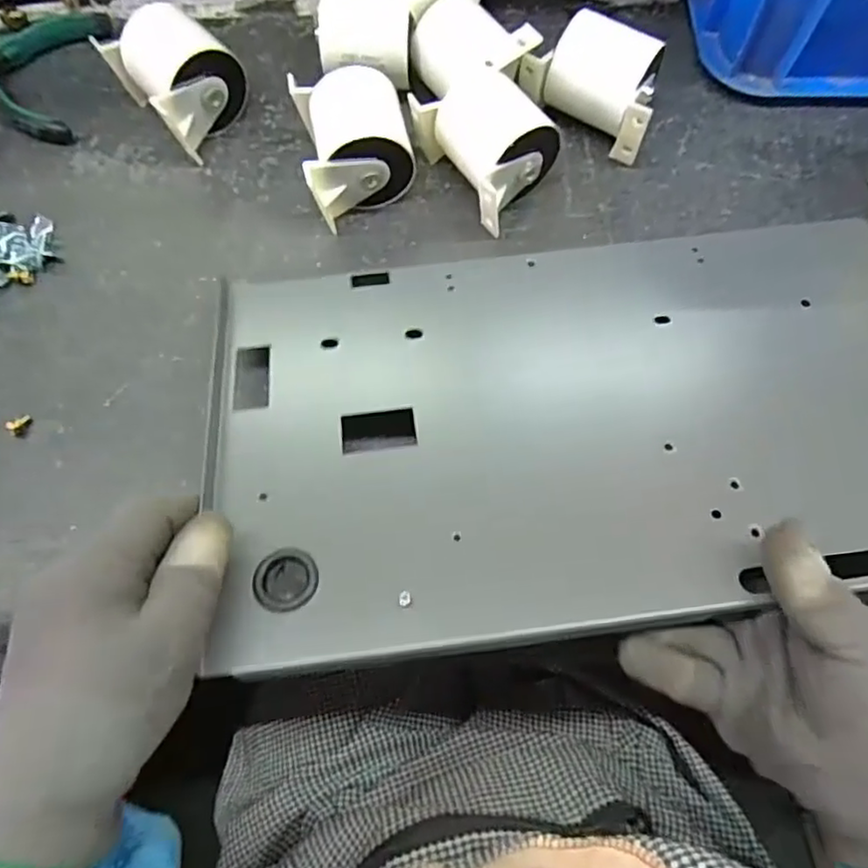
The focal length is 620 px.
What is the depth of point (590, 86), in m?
0.411
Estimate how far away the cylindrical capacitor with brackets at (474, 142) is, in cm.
42.1
